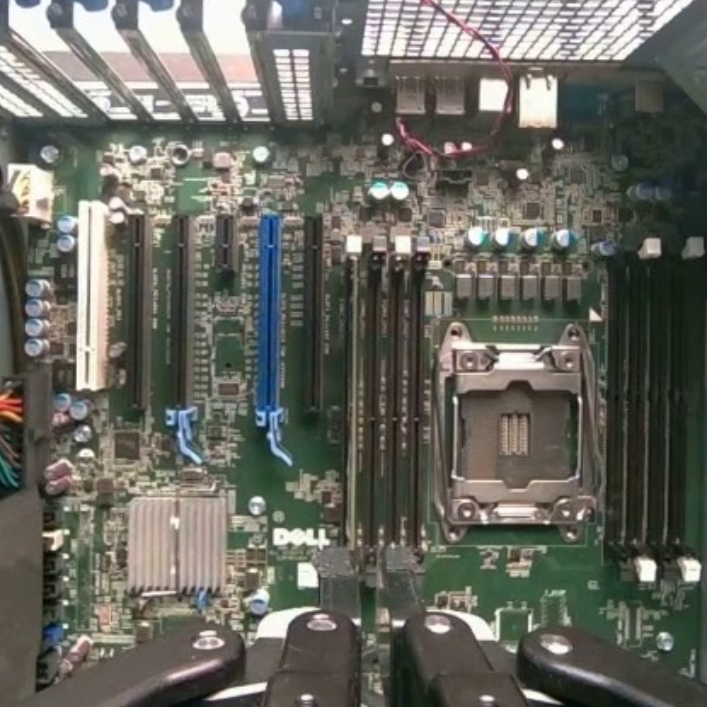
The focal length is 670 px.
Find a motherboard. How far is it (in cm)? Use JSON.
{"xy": [314, 343], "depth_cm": 31.4}
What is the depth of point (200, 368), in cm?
31.8
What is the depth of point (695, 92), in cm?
26.7
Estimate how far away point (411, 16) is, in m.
0.243
